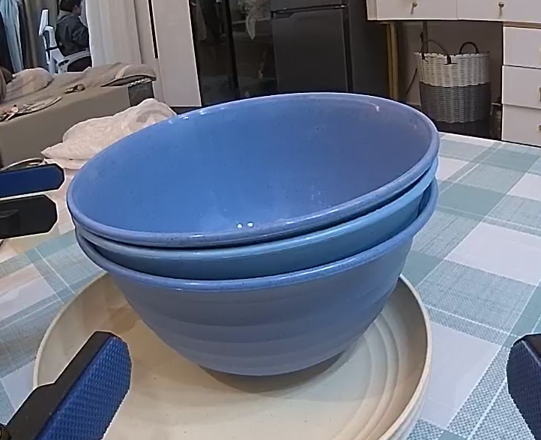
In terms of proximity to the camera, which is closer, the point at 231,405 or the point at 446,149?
the point at 231,405

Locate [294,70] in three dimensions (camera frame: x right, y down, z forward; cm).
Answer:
(12.9, -88.2, 261.5)

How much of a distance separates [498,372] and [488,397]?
0.023 meters

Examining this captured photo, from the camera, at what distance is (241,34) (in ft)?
9.780

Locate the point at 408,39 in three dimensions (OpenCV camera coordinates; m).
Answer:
(0.744, -0.994, 2.309)

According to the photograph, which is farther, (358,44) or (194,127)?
(358,44)

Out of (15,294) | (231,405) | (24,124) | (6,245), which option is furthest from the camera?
(24,124)

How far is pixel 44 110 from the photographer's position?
4.355 feet

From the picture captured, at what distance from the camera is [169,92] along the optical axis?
12.070ft

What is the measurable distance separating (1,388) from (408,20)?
229.5 cm

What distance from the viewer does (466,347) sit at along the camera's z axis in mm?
277

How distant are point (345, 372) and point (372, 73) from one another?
94.59 inches

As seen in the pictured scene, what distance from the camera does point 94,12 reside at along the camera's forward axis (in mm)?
3393

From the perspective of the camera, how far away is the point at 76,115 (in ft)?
4.580

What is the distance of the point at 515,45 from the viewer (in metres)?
1.721

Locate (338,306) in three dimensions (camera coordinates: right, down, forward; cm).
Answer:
(2.8, 3.6, 18.9)

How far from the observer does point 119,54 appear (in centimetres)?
358.9

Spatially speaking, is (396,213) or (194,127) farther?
(194,127)

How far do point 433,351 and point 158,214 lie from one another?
19.8 centimetres

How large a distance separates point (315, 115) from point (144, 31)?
3.791 meters

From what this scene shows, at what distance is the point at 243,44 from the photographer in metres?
3.010

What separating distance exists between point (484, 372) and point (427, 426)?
0.188ft

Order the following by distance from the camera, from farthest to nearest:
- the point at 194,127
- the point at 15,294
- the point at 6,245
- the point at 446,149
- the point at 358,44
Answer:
the point at 358,44
the point at 446,149
the point at 6,245
the point at 15,294
the point at 194,127
